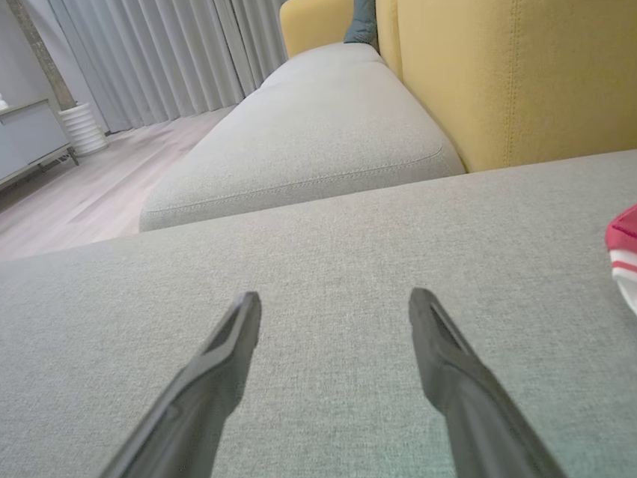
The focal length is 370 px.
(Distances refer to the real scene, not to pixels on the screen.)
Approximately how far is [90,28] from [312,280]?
4149 mm

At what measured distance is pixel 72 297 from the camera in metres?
0.322

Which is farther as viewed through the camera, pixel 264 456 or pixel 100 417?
pixel 100 417

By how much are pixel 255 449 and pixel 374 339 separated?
8.0 centimetres

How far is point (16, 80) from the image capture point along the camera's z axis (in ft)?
9.415

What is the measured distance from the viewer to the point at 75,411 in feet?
0.666

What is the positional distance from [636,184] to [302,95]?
0.848 meters

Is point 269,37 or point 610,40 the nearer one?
point 610,40

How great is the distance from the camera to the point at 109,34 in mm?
3402

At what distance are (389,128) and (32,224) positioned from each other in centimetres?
199.0

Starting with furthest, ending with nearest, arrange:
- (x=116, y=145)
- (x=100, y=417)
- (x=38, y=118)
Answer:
(x=116, y=145) > (x=38, y=118) > (x=100, y=417)

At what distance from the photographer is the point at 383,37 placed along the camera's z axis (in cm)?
176.5

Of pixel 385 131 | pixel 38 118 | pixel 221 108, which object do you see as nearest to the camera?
pixel 385 131

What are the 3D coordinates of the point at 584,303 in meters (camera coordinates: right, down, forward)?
(0.141, 0.034, 0.187)

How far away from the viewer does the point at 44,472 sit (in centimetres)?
17.5

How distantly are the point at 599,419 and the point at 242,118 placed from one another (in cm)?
94.1

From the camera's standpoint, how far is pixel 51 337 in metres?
0.273

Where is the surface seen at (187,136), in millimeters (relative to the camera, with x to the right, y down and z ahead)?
(-983, -762, 2876)

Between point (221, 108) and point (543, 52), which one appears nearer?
point (543, 52)

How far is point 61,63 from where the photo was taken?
3.264 metres

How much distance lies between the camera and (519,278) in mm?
212

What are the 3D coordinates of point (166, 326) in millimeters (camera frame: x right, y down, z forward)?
(-103, 59, 248)

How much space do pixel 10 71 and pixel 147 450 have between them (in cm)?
379.3
